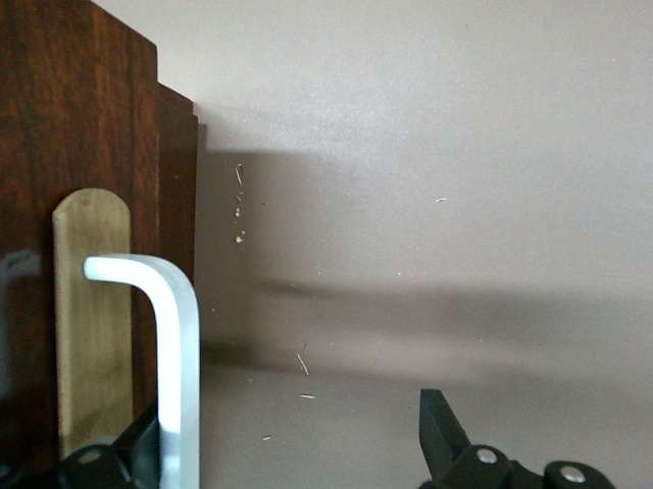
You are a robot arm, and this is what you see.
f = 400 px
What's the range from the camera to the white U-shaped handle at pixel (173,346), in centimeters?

~12 centimeters

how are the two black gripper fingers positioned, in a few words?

spread wide apart

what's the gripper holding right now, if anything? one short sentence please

it doesn't look like it's holding anything.

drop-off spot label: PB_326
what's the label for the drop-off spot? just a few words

PB_326

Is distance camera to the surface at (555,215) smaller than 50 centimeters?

yes

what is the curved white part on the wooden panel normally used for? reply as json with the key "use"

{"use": "pulling something open or shut"}

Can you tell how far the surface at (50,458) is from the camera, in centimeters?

~13 centimeters

